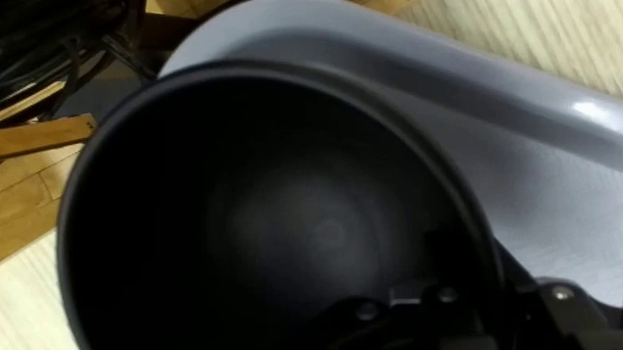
Find the depth of the black bowl near (293,215).
It's about 0.195 m away.
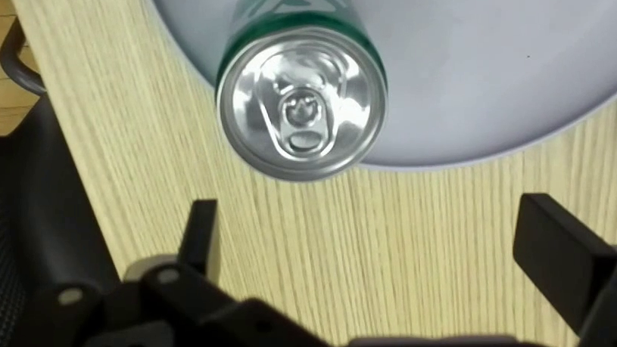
Find the depth of the spot at pixel (229,131).
It's about 0.176 m away.
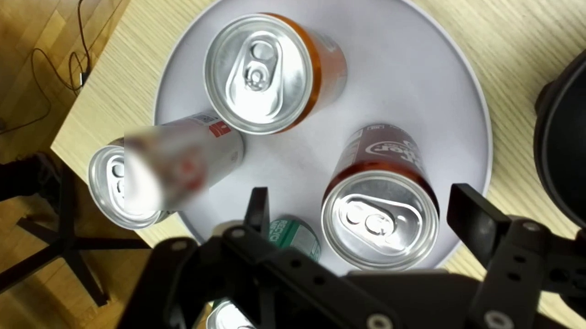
Find the depth of the round grey plate near (439,92).
It's about 0.225 m away.
